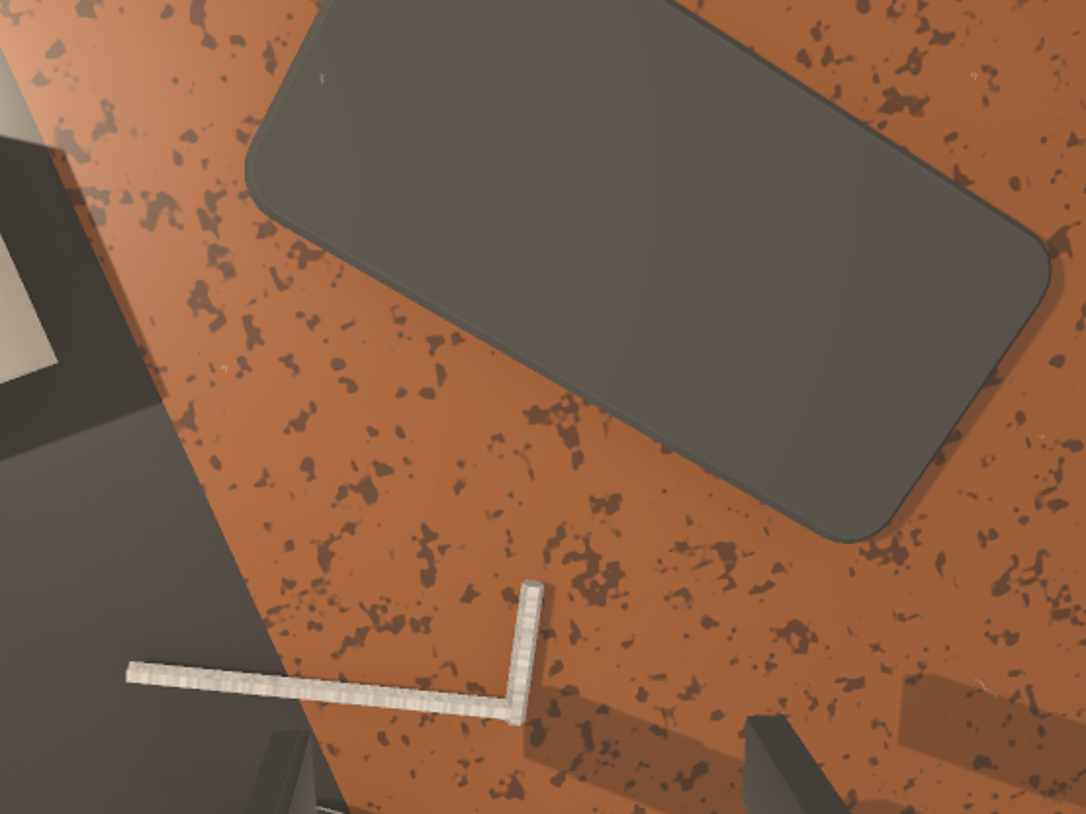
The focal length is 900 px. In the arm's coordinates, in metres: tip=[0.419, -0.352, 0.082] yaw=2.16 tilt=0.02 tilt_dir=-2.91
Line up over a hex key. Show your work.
Hex key: at (372, 693)
Going straight down, the gripper lands at: (508, 641)
Error right in the image ≈ -0.029 m
Error up in the image ≈ -0.009 m
Image right, in the arm's axes = (cos(yaw), sin(yaw)) = (cos(2.16), sin(2.16)) = (-0.556, 0.831)
Image up, in the arm's axes = (-sin(yaw), cos(yaw)) = (-0.831, -0.556)
Move = error right * image right + error up * image up = -0.029 * (-0.556, 0.831) + (-0.009) * (-0.831, -0.556) = (0.024, -0.019) m
Goal = tip + move = (0.419, -0.352) + (0.024, -0.019) = (0.443, -0.371) m
Length of the move = sqrt(0.024^2 + (-0.019)^2) = 0.031 m
Lined up already (within 0.02 m)? 0.031 >= 0.02, so no
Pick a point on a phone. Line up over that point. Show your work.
Phone: at (650, 224)
Going straight down, the gripper lands at: (508, 641)
Error right in the image ≈ 0.028 m
Error up in the image ≈ 0.086 m
Image right, in the arm's axes = (cos(yaw), sin(yaw)) = (cos(2.16), sin(2.16)) = (-0.556, 0.831)
Image up, in the arm's axes = (-sin(yaw), cos(yaw)) = (-0.831, -0.556)
Move = error right * image right + error up * image up = 0.028 * (-0.556, 0.831) + 0.086 * (-0.831, -0.556) = (-0.087, -0.025) m
Goal = tip + move = (0.419, -0.352) + (-0.087, -0.025) = (0.332, -0.377) m
Length of the move = sqrt((-0.087)^2 + (-0.025)^2) = 0.091 m
Lined up already (within 0.02 m)? 0.091 >= 0.02, so no
